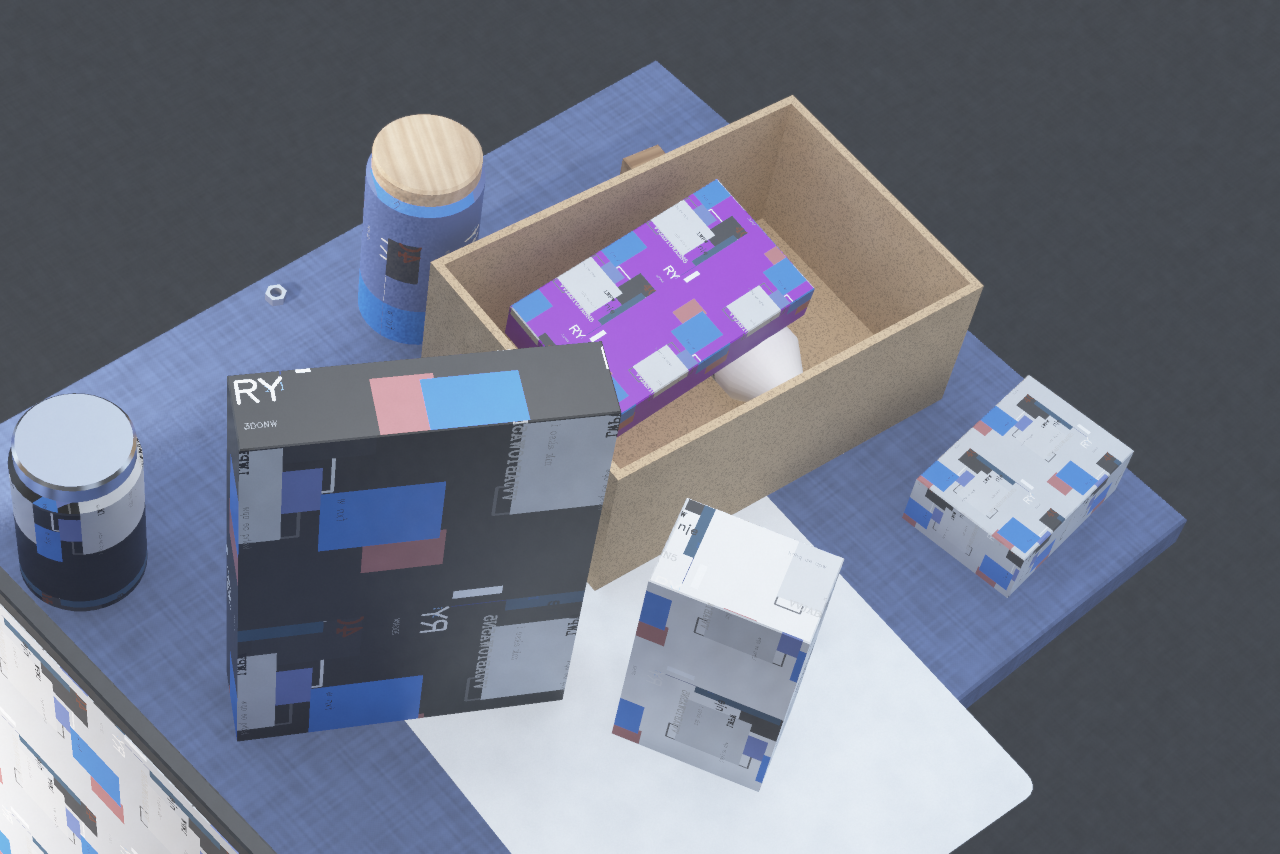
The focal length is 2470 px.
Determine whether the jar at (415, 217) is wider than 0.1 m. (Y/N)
N
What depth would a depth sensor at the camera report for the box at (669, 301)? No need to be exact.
The distance between the lens and the box at (669, 301) is 1.6 m.
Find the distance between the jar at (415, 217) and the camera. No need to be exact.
The jar at (415, 217) appears at a camera distance of 1.6 m.
